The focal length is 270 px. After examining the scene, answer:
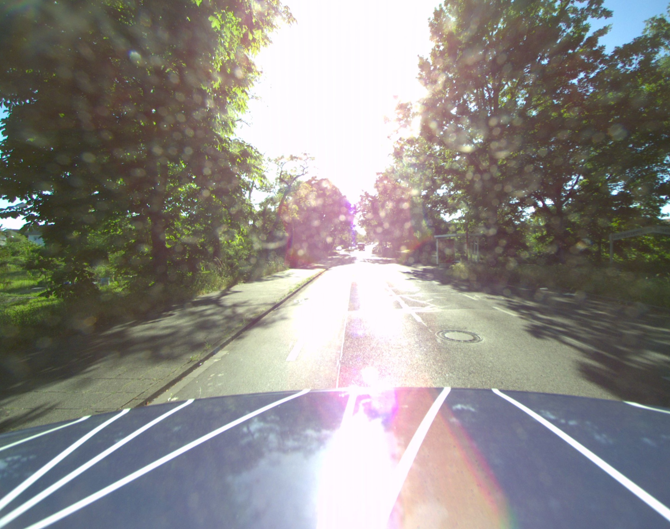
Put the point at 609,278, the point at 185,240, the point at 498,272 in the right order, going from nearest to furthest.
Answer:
the point at 609,278 → the point at 498,272 → the point at 185,240

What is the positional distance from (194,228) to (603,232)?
102ft

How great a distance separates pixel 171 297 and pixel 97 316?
2438mm

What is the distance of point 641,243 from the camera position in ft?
54.0

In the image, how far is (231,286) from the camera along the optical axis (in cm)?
1183

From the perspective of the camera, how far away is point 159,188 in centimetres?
933

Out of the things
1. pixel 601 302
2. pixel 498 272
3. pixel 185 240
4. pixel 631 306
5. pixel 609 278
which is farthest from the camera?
pixel 185 240

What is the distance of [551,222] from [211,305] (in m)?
25.7

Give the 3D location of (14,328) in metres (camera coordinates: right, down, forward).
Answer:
(-5.44, 1.08, 5.19)

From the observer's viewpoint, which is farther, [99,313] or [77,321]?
[99,313]

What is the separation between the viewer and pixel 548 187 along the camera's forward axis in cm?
1753

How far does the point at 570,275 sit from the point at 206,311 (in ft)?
41.9

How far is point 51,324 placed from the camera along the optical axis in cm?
545

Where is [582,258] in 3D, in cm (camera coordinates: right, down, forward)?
(1859, -47, 1904)

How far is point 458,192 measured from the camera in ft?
85.4

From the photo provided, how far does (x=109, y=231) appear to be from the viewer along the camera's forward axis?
10.5 m

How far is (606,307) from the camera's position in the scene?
22.1 feet

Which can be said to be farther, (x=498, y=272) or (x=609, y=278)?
(x=498, y=272)

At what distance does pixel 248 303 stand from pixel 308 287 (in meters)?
4.03

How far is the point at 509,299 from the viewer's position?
8430mm

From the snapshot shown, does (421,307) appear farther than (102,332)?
Yes

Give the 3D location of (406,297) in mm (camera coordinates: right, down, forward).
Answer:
(2428, 1088, 9046)

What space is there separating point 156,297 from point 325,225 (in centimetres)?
3585
